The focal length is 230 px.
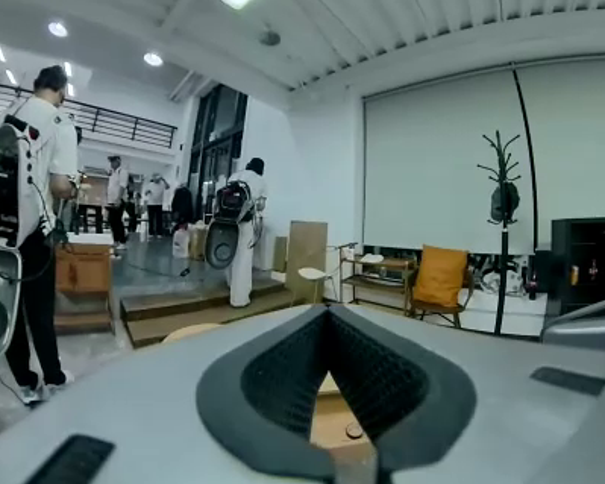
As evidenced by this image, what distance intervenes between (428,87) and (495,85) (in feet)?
2.393

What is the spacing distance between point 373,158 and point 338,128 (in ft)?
1.907

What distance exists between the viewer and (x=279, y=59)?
2207 mm

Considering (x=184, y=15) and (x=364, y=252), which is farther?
(x=364, y=252)

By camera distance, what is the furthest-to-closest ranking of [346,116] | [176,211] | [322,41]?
[176,211]
[346,116]
[322,41]

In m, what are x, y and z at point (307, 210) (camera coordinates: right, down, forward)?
(0.055, -0.408, 2.947)

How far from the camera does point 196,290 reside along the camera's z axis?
8.072 ft

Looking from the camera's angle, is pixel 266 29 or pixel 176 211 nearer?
pixel 266 29

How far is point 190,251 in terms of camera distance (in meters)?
3.764

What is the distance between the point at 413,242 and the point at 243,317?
1845mm

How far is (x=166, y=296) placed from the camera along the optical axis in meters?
2.196

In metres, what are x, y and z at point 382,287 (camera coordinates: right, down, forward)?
(0.700, 0.420, 1.980)

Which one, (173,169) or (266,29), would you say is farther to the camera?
(173,169)

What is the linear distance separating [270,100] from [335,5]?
1659mm

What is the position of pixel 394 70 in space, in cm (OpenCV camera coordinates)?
(98.1, -181.6, 189.1)

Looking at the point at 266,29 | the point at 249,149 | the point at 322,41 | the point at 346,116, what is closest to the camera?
the point at 266,29

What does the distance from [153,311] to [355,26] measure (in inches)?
129.89

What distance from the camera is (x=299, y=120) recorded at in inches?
117.34

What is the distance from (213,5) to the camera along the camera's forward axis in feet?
4.365

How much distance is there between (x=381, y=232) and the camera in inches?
98.17

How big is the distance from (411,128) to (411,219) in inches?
40.27

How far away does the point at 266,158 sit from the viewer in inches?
137.63

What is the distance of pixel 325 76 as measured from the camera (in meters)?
2.500
